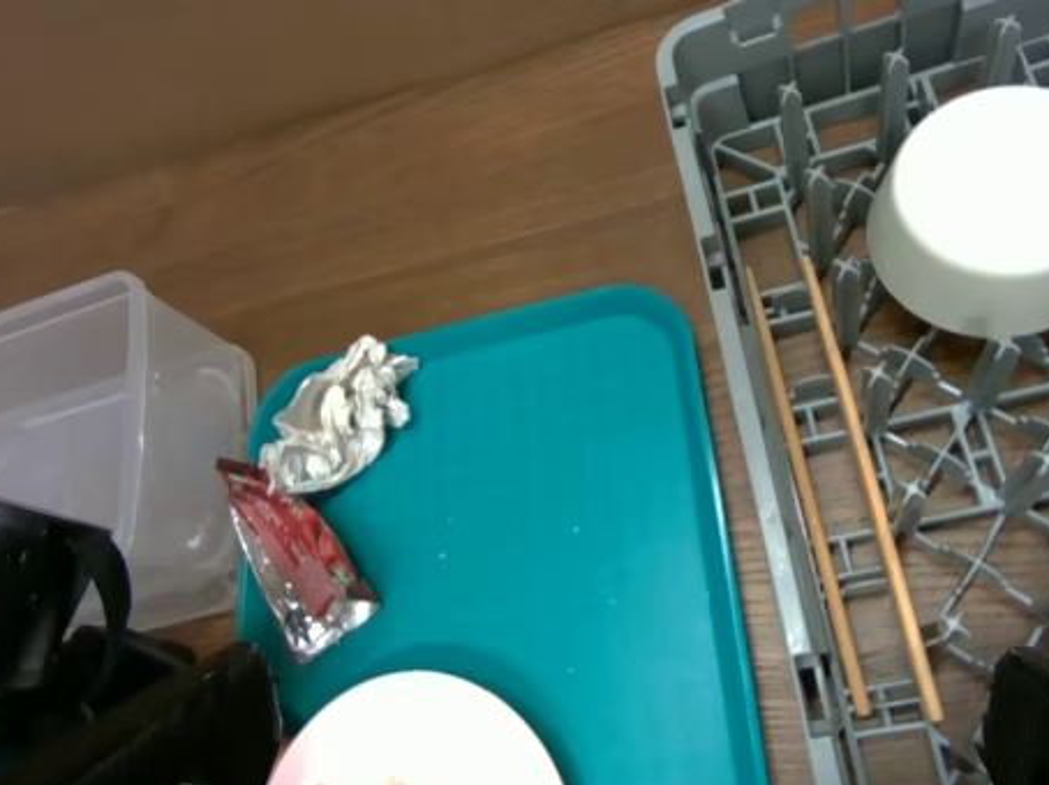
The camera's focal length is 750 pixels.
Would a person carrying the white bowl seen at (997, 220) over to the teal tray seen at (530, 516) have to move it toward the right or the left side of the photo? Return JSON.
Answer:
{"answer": "left"}
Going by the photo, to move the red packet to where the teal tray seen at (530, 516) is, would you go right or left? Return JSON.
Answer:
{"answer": "right"}
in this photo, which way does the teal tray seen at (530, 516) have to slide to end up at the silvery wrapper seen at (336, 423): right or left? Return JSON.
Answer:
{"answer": "left"}
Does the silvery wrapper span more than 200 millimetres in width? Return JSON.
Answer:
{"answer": false}
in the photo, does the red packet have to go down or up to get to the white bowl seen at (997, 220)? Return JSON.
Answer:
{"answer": "up"}
